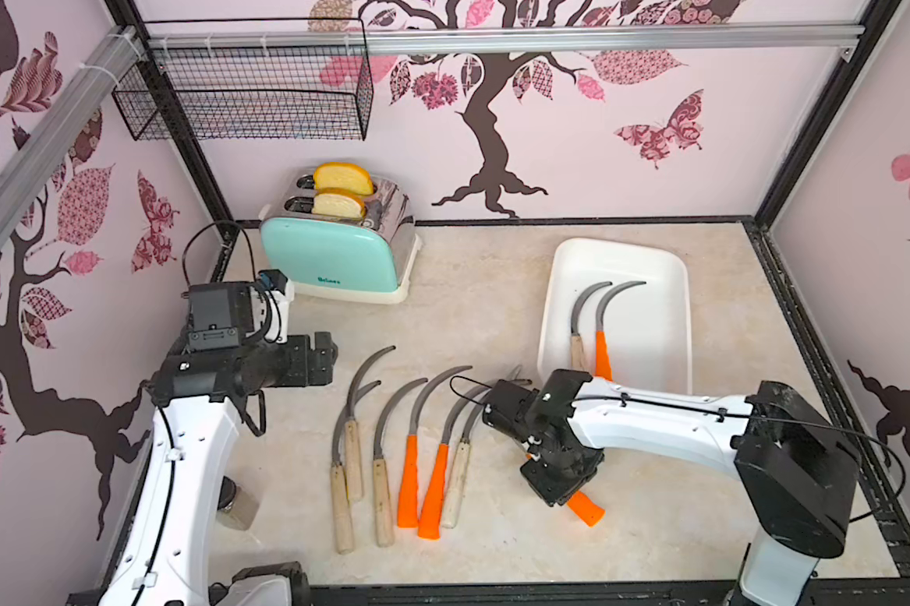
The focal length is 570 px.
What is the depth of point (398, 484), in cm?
87.6
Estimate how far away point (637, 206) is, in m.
1.279
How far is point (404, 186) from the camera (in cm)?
122.3
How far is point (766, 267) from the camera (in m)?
1.185
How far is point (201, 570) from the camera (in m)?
0.438
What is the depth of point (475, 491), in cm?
87.0
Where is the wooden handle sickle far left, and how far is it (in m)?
(341, 504), 0.845 m
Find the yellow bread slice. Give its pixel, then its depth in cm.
(363, 185), 103.5 cm
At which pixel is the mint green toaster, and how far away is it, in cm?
(370, 258), 101.1 cm
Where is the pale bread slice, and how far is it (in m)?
(331, 206), 0.999 m
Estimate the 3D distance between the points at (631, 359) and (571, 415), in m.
0.444
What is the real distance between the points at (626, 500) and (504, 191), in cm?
66.6
